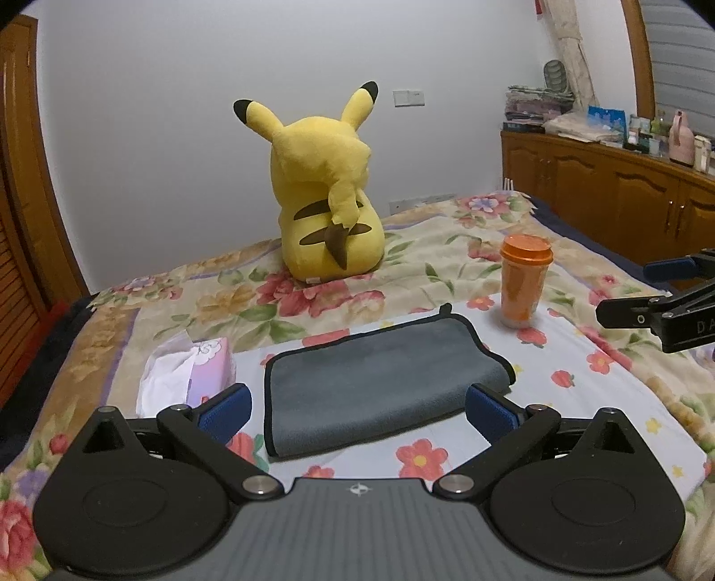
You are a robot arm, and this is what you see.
is the camera less than 40 cm away from the cabinet @ 626,197
Answer in JSON. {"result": false}
Tell me how far it is between the cabinet @ 626,197 and point 580,306. (Unit: centimetres) Answer in JSON. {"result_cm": 98.9}
checking depth order, point 576,185 or point 125,403 nearer the camera? Answer in JSON. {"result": "point 125,403"}
is point 417,215 behind point 254,430 depth-wise
Answer in JSON. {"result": true}
